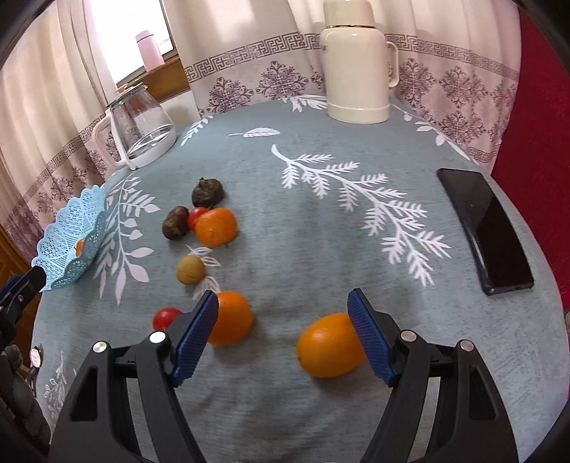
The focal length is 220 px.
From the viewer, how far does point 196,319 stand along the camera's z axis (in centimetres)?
8.6

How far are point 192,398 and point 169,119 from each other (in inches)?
22.41

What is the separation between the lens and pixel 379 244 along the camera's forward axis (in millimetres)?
173

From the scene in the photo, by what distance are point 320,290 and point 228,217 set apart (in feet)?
0.34

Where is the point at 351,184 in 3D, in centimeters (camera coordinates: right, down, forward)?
(7.5, -5.6, 23.0)

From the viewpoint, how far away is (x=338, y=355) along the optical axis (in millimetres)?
103

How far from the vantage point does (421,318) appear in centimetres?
12.6

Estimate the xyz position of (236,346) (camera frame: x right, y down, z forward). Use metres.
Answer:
(-0.033, 0.080, 0.140)

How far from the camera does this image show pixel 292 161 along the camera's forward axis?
10.91 inches

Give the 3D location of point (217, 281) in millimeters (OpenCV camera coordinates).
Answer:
(-57, 41, 183)

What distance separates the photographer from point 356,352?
10.6 centimetres

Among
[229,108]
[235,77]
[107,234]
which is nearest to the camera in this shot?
[107,234]

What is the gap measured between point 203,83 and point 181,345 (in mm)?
620

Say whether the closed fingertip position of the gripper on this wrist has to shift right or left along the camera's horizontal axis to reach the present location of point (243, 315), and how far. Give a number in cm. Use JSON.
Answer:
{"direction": "left", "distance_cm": 2.7}

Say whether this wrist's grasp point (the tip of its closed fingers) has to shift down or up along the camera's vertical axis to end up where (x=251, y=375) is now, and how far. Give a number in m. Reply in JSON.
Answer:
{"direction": "down", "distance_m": 0.057}

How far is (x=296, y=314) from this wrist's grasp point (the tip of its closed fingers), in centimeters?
3.2

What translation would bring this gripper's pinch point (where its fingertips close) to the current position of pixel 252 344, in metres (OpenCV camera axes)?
(-0.023, 0.041, 0.011)

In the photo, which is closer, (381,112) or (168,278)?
(168,278)

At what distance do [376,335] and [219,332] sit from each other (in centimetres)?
9.7

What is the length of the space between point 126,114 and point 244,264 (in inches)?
18.45

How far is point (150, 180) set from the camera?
1.140 feet

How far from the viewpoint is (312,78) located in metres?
0.47

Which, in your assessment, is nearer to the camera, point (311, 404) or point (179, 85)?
point (311, 404)

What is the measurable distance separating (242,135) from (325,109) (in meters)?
0.19

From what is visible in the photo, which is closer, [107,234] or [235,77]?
[107,234]

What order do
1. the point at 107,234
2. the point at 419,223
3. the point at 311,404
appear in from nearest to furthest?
the point at 311,404 < the point at 419,223 < the point at 107,234

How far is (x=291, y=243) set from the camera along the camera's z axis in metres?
0.19
